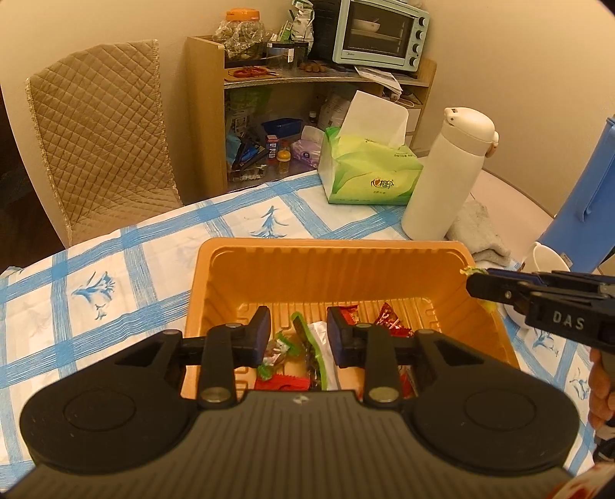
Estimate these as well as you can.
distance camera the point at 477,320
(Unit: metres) The point at 477,320 sits about 0.234 m away.
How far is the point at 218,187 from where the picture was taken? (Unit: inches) I'd say 35.0 in.
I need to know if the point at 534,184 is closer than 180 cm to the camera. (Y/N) Y
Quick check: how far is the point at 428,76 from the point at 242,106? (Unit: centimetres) Just about 79.9 cm.
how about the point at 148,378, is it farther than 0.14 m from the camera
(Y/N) N
